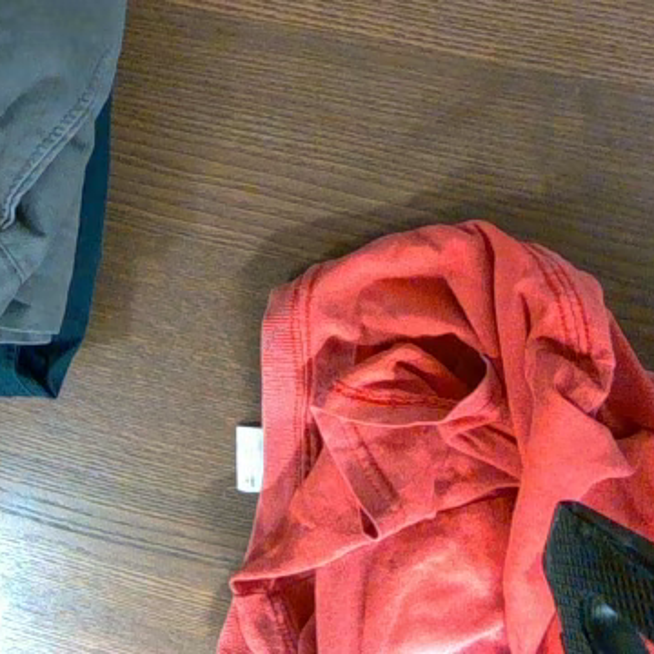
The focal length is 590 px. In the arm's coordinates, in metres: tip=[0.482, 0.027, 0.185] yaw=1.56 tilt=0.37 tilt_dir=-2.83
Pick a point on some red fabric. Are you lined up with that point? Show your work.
Red fabric: at (467, 407)
Where the gripper would land: (310, 365)
Gap right in the image ≈ 0.066 m
Gap up in the image ≈ -0.013 m
Image right, in the arm's axes = (cos(yaw), sin(yaw)) = (cos(1.56), sin(1.56)) = (0.011, 1.000)
Image up, in the arm's axes = (-sin(yaw), cos(yaw)) = (-1.000, 0.011)
Move = gap right × image right + gap up × image up = 0.066 × (0.011, 1.000) + (-0.013) × (-1.000, 0.011) = (0.014, 0.066) m
Goal = tip + move = (0.482, 0.027) + (0.014, 0.066) = (0.496, 0.093) m
Length of the move = √(0.014² + 0.066²) = 0.067 m
Lined up (within 0.02 m)? 0.067 ≥ 0.02, so no
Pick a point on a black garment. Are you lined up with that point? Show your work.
Black garment: at (6, 371)
Where the gripper would land: (310, 365)
Gap right in the image ≈ -0.129 m
Gap up in the image ≈ -0.002 m
Image right, in the arm's axes = (cos(yaw), sin(yaw)) = (cos(1.56), sin(1.56)) = (0.011, 1.000)
Image up, in the arm's axes = (-sin(yaw), cos(yaw)) = (-1.000, 0.011)
Move = gap right × image right + gap up × image up = -0.129 × (0.011, 1.000) + (-0.002) × (-1.000, 0.011) = (0.001, -0.129) m
Goal = tip + move = (0.482, 0.027) + (0.001, -0.129) = (0.483, -0.102) m
Length of the move = √(0.001² + (-0.129)²) = 0.129 m
Lined up (within 0.02 m)? 0.129 ≥ 0.02, so no
